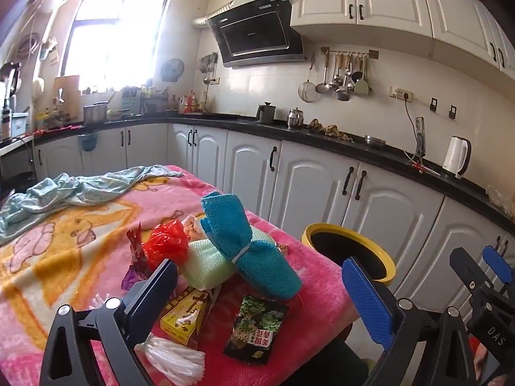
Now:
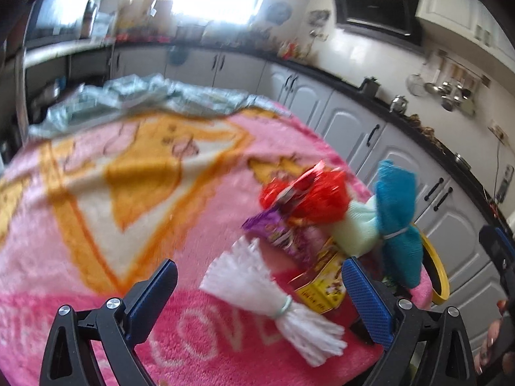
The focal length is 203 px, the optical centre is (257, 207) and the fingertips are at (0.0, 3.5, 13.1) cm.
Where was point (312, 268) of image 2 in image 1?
[165, 307]
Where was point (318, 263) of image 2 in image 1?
[171, 302]
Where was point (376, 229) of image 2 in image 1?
[222, 257]
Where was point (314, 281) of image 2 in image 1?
[164, 317]
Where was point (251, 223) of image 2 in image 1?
[126, 284]
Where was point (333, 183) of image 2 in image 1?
[163, 235]
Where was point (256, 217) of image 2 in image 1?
[126, 278]
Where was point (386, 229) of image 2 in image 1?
[227, 255]
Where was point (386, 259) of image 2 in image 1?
[249, 279]
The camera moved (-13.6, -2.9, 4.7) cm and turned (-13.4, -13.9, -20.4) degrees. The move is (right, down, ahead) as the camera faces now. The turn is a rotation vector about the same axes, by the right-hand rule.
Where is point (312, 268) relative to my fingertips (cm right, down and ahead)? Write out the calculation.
Same point in image 1: (165, 307)
Lens distortion: too large to triangulate
Depth by eye ~ 18.6 cm
Right of the camera ~ 5.4 cm
Down from the camera ~ 6.0 cm
Offset = (right, down, depth) - fingertips = (5.4, 6.0, 18.6) - (0.0, 3.5, 13.1) = (5.4, 2.5, 5.5) cm
Between the fingers? no
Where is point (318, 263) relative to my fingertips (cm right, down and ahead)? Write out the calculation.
Same point in image 1: (171, 302)
Lens distortion: too large to triangulate
Depth by eye ~ 19.6 cm
Right of the camera ~ 6.3 cm
Down from the camera ~ 5.7 cm
Offset = (right, down, depth) - fingertips = (6.3, 5.7, 19.6) - (0.0, 3.5, 13.1) = (6.3, 2.2, 6.5) cm
Between the fingers? no
